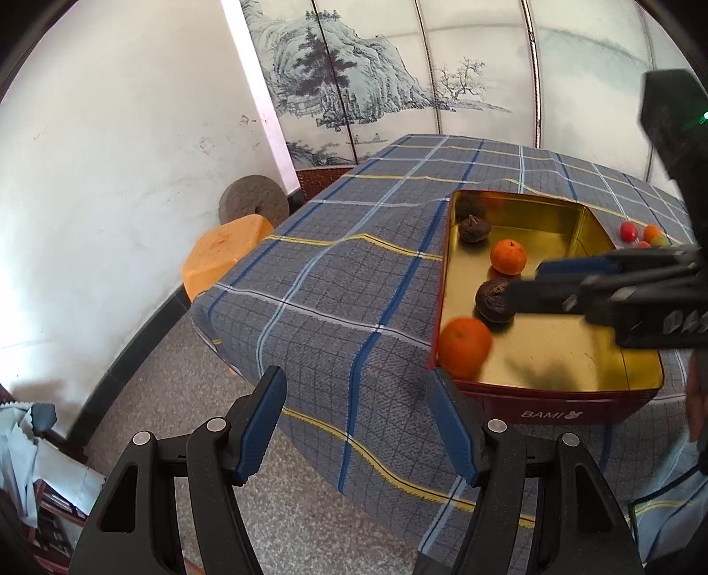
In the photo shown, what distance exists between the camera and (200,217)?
129.3 cm

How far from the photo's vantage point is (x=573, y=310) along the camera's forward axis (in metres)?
0.087

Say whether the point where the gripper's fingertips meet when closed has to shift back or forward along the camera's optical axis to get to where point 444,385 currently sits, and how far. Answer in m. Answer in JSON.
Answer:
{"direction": "back", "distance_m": 0.035}

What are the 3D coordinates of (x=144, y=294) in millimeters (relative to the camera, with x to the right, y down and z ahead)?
(-1103, -20, 1107)

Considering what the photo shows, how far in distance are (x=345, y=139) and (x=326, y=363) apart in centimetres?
145.9

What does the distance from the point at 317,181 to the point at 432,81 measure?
0.987 metres

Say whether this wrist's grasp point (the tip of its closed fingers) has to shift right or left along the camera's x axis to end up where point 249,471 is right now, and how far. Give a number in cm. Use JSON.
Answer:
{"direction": "left", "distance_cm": 3.1}

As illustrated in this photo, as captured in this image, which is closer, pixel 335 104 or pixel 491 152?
pixel 491 152

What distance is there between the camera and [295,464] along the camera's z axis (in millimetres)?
701

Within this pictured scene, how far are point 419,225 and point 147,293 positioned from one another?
4.676 ft

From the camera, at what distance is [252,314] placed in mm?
273

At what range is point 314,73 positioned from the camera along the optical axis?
3.476 feet

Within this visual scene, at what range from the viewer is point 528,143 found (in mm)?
745

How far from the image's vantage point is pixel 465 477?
63 millimetres

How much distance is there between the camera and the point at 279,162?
1637 millimetres

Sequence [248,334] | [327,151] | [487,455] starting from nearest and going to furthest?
[487,455]
[248,334]
[327,151]

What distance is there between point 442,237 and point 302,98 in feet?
4.809

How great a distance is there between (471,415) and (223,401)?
1.067 meters

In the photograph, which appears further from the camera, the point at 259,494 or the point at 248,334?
the point at 259,494

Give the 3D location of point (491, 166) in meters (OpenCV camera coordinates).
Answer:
(0.265, -0.256, 0.433)

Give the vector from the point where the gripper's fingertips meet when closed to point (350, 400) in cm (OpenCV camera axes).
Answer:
(-0.4, 4.2, 6.5)

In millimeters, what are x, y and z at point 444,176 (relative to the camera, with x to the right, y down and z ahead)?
(157, -214, 425)

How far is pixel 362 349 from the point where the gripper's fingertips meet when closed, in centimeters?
8.0

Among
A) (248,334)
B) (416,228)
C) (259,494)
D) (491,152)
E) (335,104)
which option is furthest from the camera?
(335,104)

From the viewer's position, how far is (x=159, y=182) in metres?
1.019

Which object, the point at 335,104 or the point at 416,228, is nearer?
the point at 416,228

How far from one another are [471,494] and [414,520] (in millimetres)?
46
